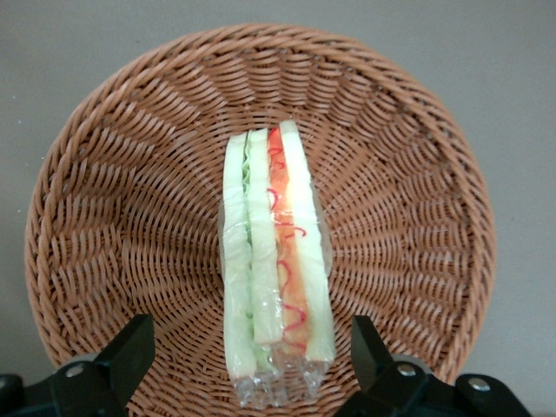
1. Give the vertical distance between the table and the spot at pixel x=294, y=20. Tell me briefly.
Its height is 0.0 inches.
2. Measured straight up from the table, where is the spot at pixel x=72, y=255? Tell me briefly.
Its height is 1.5 inches.
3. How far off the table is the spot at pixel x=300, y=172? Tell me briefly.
It's 3.0 inches up.
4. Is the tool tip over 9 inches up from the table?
nope
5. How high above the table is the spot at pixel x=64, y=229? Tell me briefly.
Its height is 1.7 inches.
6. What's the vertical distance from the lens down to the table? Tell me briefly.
The camera is at 10.2 inches.
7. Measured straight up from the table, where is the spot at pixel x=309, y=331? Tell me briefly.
It's 4.9 inches up.
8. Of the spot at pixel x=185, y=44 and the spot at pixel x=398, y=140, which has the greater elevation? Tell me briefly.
It's the spot at pixel x=185, y=44.
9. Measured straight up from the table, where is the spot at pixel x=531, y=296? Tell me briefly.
It's 0.0 inches up.
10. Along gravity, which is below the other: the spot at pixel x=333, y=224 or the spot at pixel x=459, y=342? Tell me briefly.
The spot at pixel x=333, y=224 is lower.
